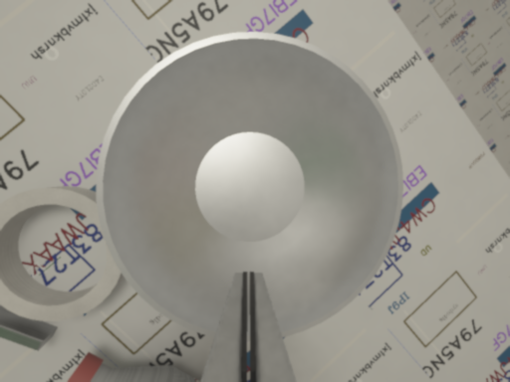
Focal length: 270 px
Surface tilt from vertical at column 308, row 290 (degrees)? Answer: 37°
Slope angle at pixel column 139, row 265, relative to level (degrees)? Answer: 66°
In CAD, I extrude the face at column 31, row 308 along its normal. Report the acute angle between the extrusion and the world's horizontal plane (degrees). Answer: 89°
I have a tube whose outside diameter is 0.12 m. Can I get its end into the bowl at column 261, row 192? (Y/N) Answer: Y
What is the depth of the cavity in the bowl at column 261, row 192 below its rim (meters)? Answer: 0.05 m
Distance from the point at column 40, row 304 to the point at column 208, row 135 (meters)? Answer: 0.18 m
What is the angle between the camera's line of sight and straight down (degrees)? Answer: 9°
